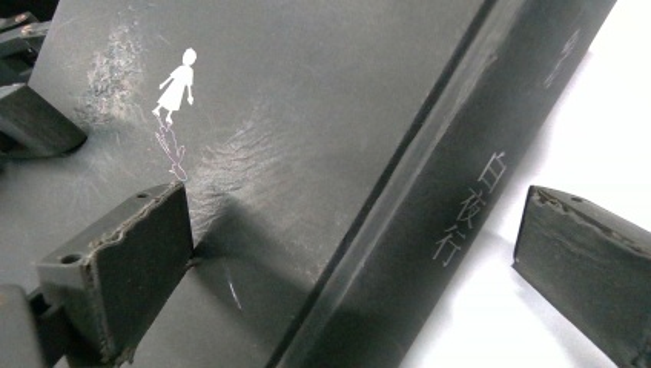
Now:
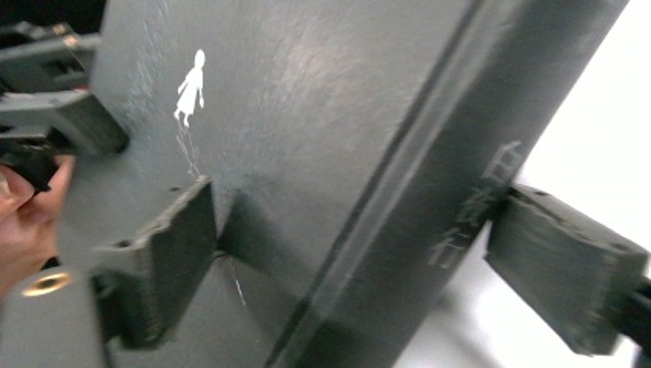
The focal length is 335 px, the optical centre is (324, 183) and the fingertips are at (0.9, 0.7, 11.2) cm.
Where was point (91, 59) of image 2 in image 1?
[40, 49]
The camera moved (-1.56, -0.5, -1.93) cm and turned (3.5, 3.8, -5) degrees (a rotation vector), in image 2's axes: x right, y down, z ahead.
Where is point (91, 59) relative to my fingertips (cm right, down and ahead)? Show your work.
Match in image 1: (40, 49)
Lens distortion: small
With the camera's turn undone = (40, 49) rotated by (-3.5, -3.8, 5) degrees = (20, 39)
Disparity in x = 20 - 91 = -71 px
Pixels from centre = 20 - 324 = -304 px
Depth = (focal length * move right - pixels from centre * move ahead) / disparity = (335 * (-1.56) - (-304) * (-1.93)) / (-71) = (-522.6 - 586.72) / (-71) = -1109.32 / (-71) = 15.6 cm
Right of the camera: about -11.0 cm
Down from the camera: about -5.9 cm
From the fingertips = (right, down, depth) - fingertips = (-11.0, -5.9, 15.6) - (0.9, 0.7, 11.2) = (-11.9, -6.6, 4.4) cm
Between the fingers? no
